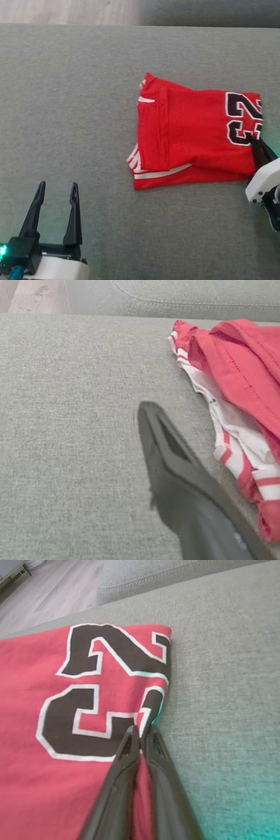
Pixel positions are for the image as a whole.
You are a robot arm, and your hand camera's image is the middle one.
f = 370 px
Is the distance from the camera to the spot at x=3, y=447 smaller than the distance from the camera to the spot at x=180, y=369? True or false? True
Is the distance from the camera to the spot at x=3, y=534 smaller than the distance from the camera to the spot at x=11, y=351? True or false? True
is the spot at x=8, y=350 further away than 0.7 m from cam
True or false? False
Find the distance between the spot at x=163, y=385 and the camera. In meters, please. 0.283 m
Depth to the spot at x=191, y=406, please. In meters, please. 0.267 m
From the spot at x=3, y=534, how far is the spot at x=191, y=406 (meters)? 0.153 m
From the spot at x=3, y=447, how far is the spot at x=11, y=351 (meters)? 0.122 m
